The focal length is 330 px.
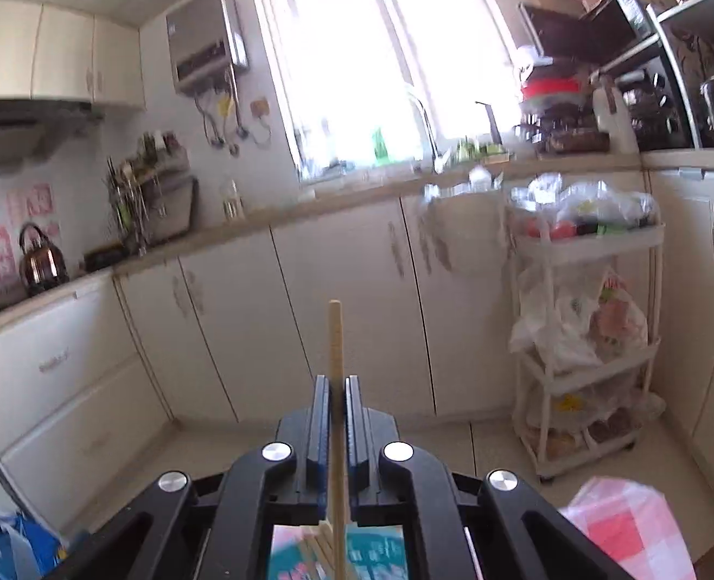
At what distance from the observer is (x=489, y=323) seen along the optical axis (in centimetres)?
85.8

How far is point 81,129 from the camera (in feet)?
3.467

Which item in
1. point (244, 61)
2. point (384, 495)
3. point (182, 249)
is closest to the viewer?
point (384, 495)

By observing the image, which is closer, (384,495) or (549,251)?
(384,495)

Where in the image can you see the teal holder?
[379, 578]

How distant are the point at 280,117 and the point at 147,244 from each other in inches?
34.23

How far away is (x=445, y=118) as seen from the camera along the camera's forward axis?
4.192 ft

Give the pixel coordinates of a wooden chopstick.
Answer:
(336, 344)

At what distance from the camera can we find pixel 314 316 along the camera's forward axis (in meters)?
0.964

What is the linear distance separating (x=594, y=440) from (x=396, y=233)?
768 millimetres

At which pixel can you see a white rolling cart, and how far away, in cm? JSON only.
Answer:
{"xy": [585, 355], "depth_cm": 58.5}

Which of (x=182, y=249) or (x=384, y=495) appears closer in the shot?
(x=384, y=495)

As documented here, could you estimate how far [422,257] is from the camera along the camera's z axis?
852mm

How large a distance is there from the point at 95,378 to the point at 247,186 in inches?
41.27

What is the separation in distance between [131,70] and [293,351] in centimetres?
181.0

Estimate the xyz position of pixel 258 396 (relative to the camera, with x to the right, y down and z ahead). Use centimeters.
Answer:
(-34.6, 37.5, 110.1)

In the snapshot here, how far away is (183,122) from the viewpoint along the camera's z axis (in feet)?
4.501

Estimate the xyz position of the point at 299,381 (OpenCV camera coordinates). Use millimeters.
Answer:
(-184, 295, 1045)

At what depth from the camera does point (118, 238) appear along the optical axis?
1444 mm

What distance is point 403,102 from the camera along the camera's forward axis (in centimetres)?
127.2
